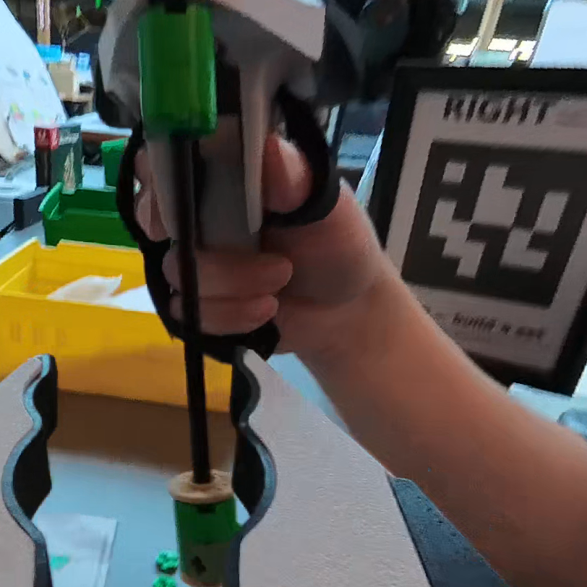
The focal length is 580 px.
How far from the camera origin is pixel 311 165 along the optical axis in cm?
19.6

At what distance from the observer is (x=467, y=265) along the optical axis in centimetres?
71.2

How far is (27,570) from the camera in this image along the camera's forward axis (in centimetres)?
6.5

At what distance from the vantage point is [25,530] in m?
0.07

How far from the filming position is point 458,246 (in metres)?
0.71

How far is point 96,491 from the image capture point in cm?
41.5

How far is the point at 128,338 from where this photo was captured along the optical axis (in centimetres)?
53.3

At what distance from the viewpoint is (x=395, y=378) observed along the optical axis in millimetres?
315

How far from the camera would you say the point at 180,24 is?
0.408 feet
